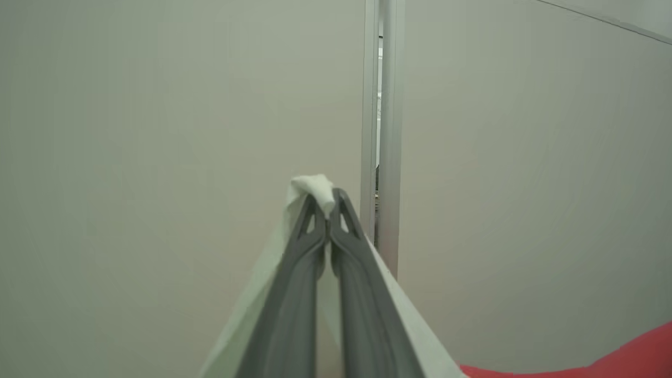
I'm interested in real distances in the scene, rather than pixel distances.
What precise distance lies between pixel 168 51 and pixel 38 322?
42.1 centimetres

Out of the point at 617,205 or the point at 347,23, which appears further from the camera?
the point at 617,205

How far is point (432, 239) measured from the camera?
0.509 meters

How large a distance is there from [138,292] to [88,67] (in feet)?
1.069

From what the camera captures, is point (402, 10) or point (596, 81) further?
point (596, 81)

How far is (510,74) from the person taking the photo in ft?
1.661

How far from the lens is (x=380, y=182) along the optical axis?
0.477 m

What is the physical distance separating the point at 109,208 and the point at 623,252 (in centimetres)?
104.7

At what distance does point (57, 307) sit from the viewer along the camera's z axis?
35.5cm

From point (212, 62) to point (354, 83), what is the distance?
0.221 m

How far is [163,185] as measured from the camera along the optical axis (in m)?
0.388

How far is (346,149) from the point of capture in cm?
45.4

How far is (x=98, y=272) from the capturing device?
1.206ft

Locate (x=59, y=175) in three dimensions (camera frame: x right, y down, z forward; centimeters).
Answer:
(-37.9, -1.8, 35.0)

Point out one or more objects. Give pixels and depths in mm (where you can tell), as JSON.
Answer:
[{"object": "garment", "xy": [314, 185]}, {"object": "metal post", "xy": [382, 125], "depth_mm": 463}]

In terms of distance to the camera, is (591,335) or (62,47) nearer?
(62,47)

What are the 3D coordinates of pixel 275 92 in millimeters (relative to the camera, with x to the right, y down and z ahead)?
(-96, -153, 421)

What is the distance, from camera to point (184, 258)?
0.399 meters
